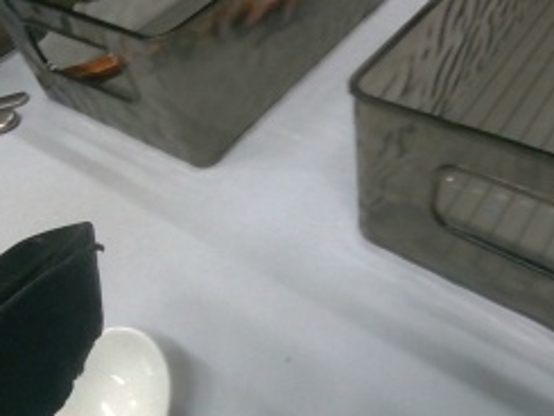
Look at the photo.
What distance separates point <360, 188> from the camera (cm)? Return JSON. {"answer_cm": 19.0}
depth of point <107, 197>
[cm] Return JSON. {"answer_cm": 25.5}
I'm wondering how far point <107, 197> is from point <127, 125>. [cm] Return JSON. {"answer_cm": 4.5}
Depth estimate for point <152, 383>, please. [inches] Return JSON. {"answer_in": 6.8}
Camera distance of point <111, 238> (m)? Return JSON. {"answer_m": 0.236}
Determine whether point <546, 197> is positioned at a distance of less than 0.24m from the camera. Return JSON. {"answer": true}
